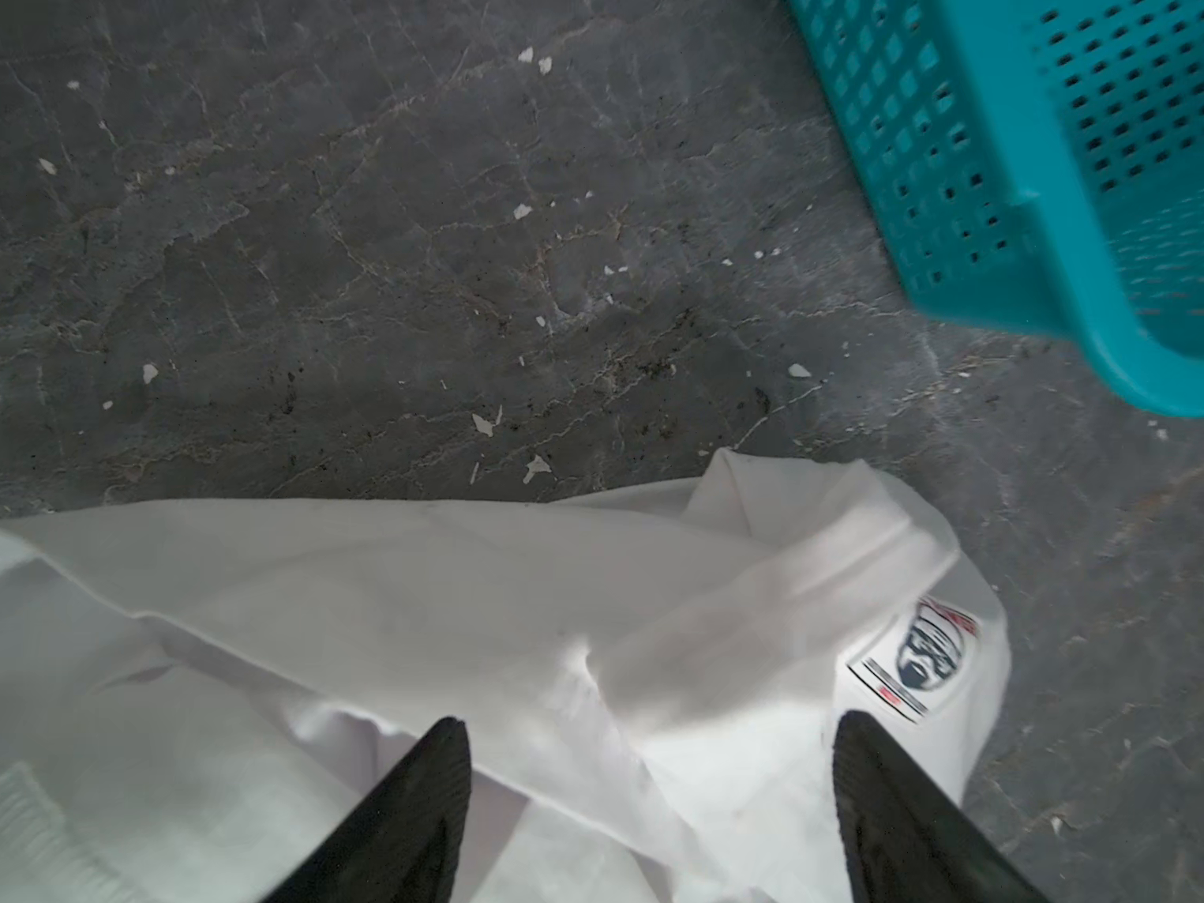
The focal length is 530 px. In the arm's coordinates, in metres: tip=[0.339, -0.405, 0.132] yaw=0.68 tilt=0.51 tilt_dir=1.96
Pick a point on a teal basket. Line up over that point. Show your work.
Teal basket: pixel (1136, 172)
Where the gripper would land: (601, 603)
Offset right in the image: about 0.230 m
Offset up in the image: about 0.167 m
Image right, in the arm's axes = (cos(yaw), sin(yaw)) = (cos(0.68), sin(0.68)) = (0.778, 0.629)
Image up, in the arm's axes = (-sin(yaw), cos(yaw)) = (-0.629, 0.778)
Move = offset right * image right + offset up * image up = 0.230 * (0.778, 0.629) + 0.167 * (-0.629, 0.778) = (0.074, 0.275) m
Goal = tip + move = (0.339, -0.405) + (0.074, 0.275) = (0.413, -0.130) m
Length of the move = sqrt(0.074^2 + 0.275^2) = 0.285 m
Lined up before moving (within 0.02 m)? 0.285 >= 0.02, so no
